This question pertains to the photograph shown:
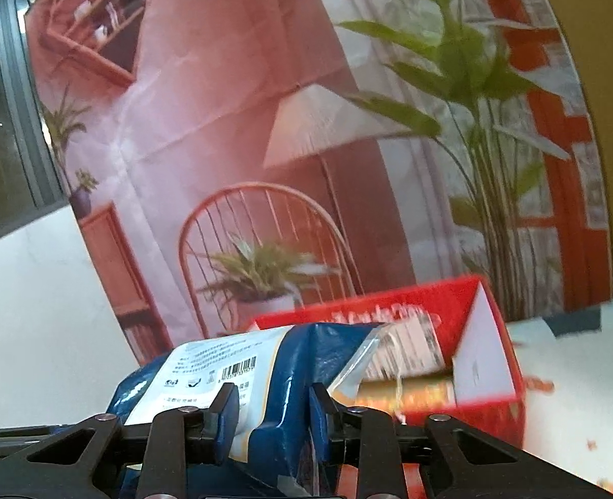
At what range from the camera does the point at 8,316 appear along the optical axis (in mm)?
966

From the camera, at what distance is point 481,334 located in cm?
33.9

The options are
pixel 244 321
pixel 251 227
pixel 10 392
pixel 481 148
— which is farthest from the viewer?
pixel 10 392

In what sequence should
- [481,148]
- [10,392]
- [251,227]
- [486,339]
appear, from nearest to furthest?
[486,339], [481,148], [251,227], [10,392]

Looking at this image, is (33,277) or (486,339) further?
(33,277)

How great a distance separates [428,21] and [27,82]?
4.786 feet

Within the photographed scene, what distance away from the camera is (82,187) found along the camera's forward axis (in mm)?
915

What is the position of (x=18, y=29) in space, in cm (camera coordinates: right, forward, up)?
(-117.7, 106.8, 101.5)

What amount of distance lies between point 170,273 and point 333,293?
1.346 feet

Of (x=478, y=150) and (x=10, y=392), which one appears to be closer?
(x=478, y=150)

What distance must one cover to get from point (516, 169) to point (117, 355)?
50.19 inches

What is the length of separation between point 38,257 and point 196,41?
0.88 metres

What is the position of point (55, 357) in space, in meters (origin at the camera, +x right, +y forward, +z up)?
(-0.849, 1.045, -0.344)

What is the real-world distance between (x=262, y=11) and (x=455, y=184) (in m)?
0.47

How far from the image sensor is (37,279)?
1.03 metres

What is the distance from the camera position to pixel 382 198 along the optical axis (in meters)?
0.67

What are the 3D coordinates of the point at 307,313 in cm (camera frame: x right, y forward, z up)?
(0.1, 48.0, -8.1)

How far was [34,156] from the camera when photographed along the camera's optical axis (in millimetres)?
1155

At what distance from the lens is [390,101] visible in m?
0.61

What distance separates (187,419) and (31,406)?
4.467 feet

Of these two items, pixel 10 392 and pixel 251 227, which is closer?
pixel 251 227

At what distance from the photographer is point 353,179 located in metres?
0.68

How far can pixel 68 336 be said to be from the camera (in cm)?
107.7
